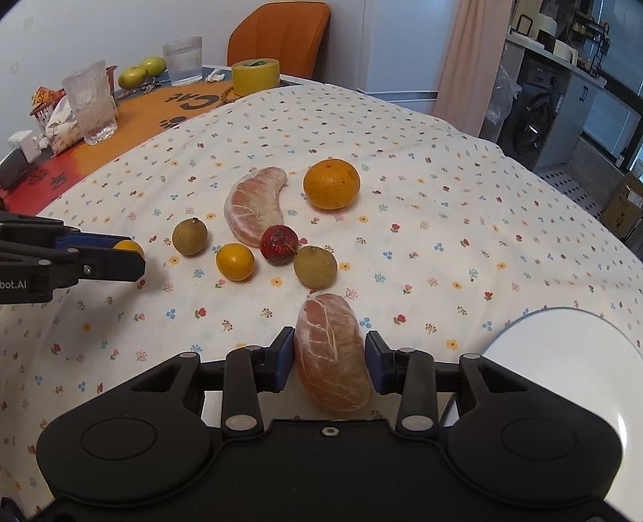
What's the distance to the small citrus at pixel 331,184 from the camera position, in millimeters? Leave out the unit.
219
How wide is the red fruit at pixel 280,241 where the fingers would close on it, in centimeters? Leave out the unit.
2.5
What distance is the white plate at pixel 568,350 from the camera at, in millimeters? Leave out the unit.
142
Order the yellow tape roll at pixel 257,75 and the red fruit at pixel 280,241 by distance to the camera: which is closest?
red fruit
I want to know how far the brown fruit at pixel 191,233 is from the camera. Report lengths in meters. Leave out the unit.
0.194
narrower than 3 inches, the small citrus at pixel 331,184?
Yes.
